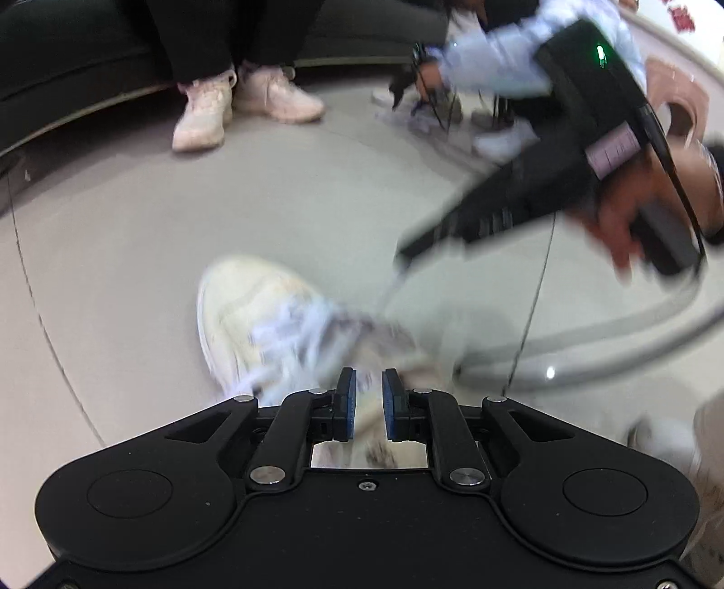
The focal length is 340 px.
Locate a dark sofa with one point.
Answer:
(68, 54)

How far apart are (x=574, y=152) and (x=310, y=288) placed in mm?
204

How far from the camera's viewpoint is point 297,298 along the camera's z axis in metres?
0.24

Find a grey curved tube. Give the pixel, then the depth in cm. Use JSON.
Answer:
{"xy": [611, 330], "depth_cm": 32.0}

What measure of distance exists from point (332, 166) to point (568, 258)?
37.5cm

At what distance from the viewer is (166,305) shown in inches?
10.68

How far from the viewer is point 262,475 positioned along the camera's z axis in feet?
0.20

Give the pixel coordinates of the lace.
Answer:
(307, 330)

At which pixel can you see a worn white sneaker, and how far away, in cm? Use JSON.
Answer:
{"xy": [253, 312], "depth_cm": 24.1}

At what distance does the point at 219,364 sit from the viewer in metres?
0.22

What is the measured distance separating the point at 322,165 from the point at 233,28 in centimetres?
39.1

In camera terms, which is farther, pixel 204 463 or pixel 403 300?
pixel 403 300

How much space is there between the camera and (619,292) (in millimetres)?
380

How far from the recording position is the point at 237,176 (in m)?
0.45

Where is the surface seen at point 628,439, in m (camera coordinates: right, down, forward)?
(0.240, 0.125, 0.225)

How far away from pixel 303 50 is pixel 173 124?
39.6 centimetres

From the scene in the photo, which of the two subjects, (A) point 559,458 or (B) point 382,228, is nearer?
(A) point 559,458

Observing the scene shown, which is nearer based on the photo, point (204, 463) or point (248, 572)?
point (248, 572)

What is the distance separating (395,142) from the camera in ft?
2.03

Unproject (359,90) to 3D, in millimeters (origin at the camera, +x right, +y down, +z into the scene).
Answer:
(-22, -677, 936)

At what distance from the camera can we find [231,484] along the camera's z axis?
0.06m
